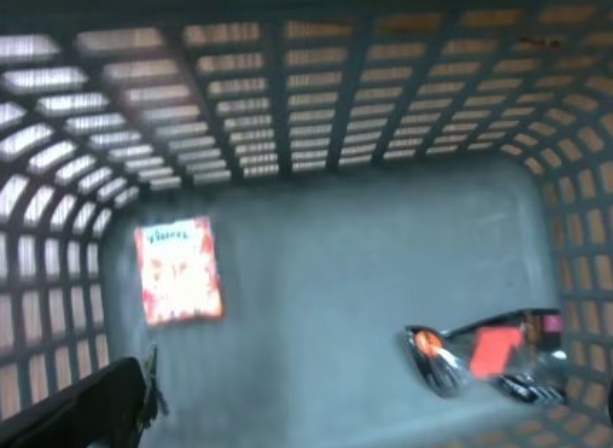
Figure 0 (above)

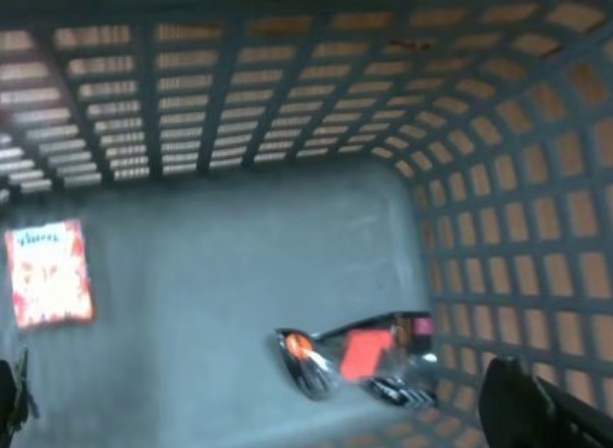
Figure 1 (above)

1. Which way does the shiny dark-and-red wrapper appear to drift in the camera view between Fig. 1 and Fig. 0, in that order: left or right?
right
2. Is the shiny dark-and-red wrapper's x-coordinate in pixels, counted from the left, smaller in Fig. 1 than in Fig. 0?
yes
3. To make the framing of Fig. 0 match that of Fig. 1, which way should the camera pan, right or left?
right
